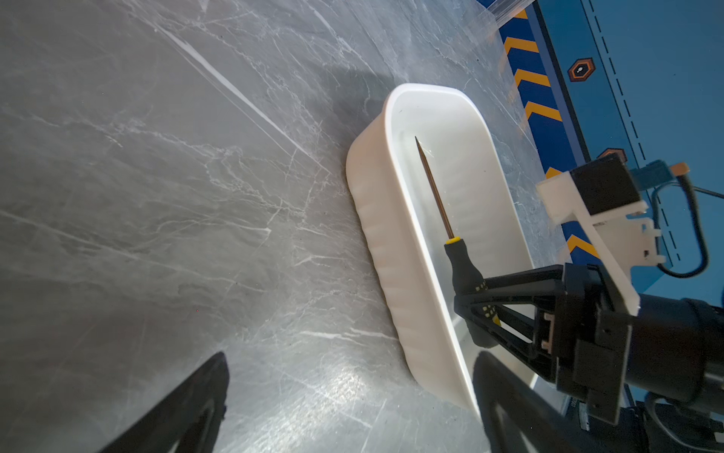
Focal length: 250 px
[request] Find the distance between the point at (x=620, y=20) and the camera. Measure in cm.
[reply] 52.7 cm
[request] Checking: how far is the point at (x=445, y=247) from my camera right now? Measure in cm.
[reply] 24.5 cm
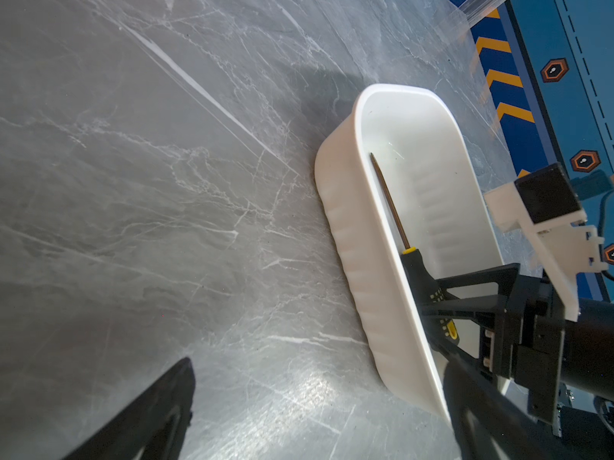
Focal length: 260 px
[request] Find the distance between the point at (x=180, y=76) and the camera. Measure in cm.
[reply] 16.8 cm
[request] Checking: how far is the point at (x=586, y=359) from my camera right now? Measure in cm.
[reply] 15.3 cm
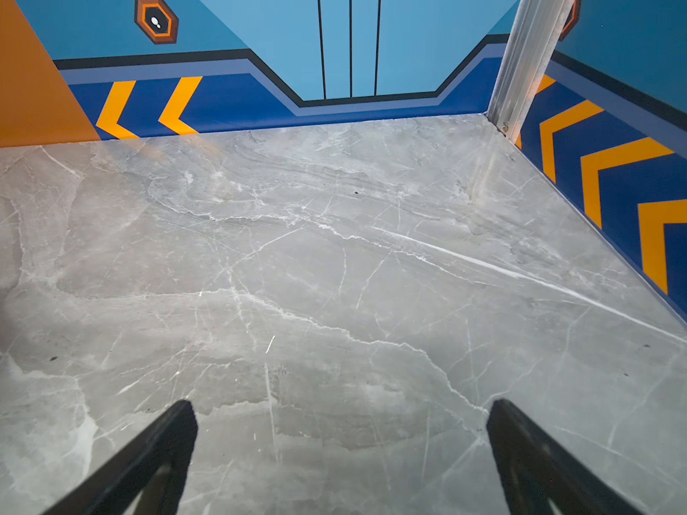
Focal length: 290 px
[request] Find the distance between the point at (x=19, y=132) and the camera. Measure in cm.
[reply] 39.2 cm
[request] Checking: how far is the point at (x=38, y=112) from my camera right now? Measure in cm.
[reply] 37.7 cm
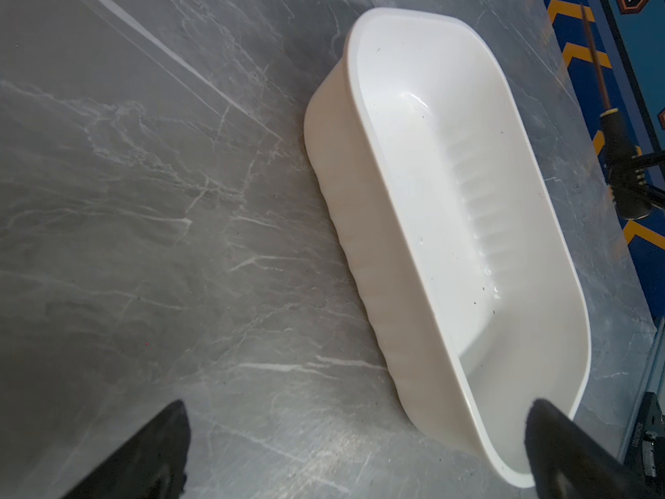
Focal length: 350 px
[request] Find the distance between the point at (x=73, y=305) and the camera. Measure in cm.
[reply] 13.7 cm
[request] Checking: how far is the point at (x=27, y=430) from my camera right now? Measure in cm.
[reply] 12.7 cm
